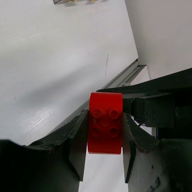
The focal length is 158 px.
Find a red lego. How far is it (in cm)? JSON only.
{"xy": [104, 128], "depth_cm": 14.7}
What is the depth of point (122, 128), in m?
0.141
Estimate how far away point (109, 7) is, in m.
0.551
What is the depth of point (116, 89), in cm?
18.1
